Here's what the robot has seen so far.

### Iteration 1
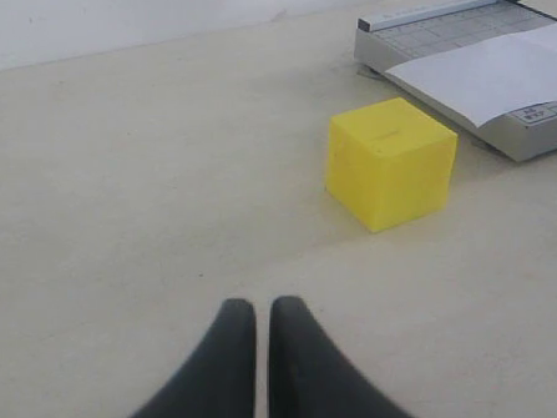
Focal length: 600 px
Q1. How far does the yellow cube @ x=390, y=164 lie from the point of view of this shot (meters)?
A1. 0.373 metres

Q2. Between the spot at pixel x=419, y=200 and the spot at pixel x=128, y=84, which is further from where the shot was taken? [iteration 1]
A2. the spot at pixel x=128, y=84


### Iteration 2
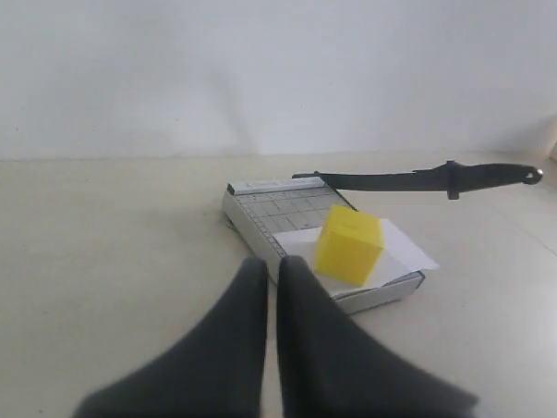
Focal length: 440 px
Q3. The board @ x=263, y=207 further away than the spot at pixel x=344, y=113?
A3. no

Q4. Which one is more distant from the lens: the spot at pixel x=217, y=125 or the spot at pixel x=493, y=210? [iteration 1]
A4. the spot at pixel x=217, y=125


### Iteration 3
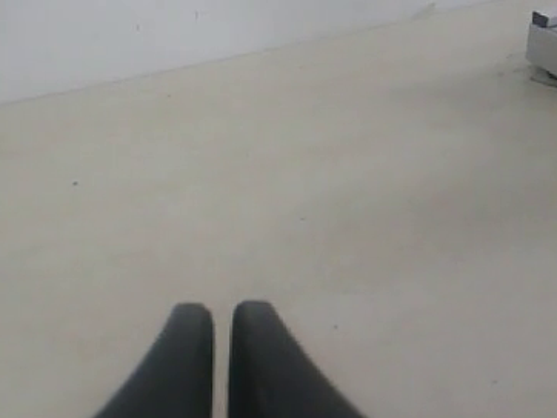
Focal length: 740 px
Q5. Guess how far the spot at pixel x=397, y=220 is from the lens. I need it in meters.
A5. 0.459 metres

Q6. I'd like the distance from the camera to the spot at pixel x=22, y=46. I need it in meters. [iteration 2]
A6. 0.503 metres

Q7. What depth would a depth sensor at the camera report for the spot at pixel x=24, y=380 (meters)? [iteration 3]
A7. 0.371 metres

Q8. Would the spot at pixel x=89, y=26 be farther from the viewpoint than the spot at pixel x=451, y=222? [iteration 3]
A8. yes

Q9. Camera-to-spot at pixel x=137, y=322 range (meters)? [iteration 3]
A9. 0.400 metres

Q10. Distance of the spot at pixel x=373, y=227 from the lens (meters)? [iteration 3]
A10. 0.454 metres

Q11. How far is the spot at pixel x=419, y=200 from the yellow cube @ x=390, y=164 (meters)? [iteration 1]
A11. 0.047 metres

